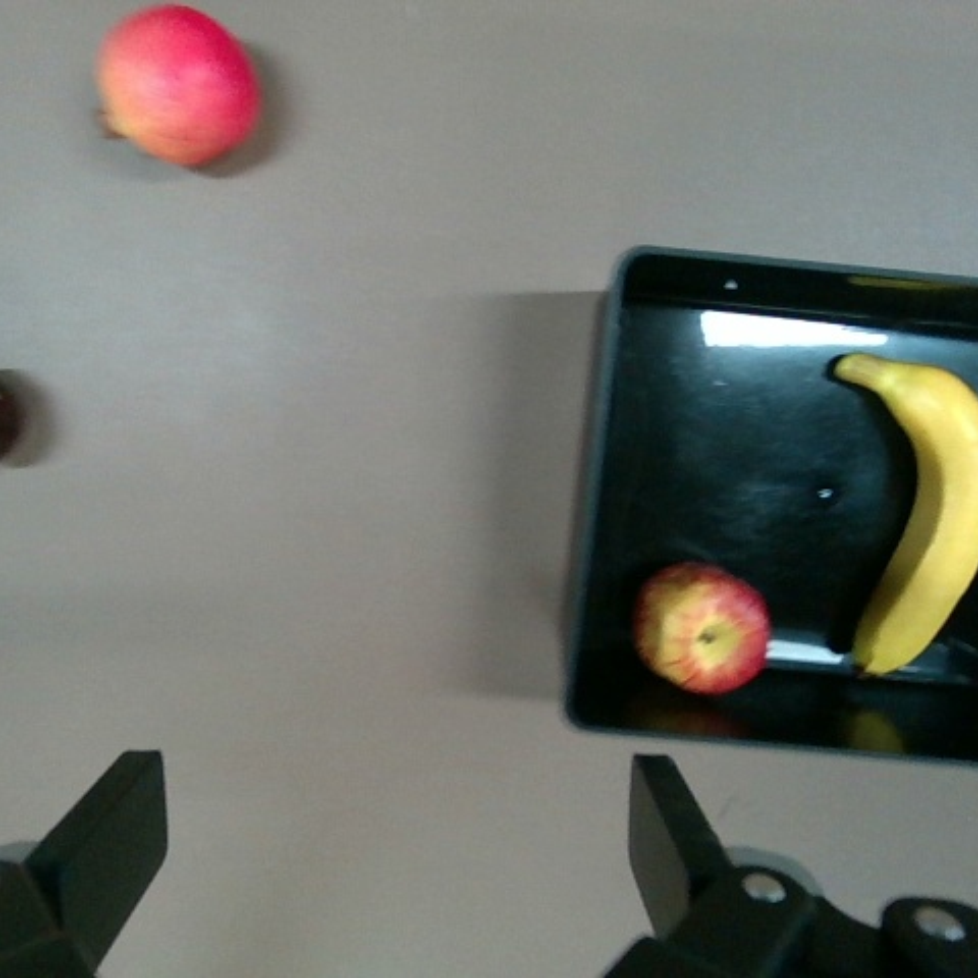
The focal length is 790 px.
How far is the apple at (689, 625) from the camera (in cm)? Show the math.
Real size ≈ 7.1 cm
Edges: (635, 617), (766, 637)
Apparent size = √((766 − 635)² + (637 − 617)²) = 133 px
Distance from the camera = focal length × real size / apparent size = 790 × 7.1 / 133 = 42.2 cm
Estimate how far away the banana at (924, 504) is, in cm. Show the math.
Real size ≈ 15.8 cm
Edges: (915, 363), (933, 636)
Apparent size = √((933 − 915)² + (636 − 363)²) = 274 px
Distance from the camera = focal length × real size / apparent size = 790 × 15.8 / 274 = 45.6 cm
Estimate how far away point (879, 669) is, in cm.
46.8
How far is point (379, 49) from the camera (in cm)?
45.0
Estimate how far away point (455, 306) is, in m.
0.472
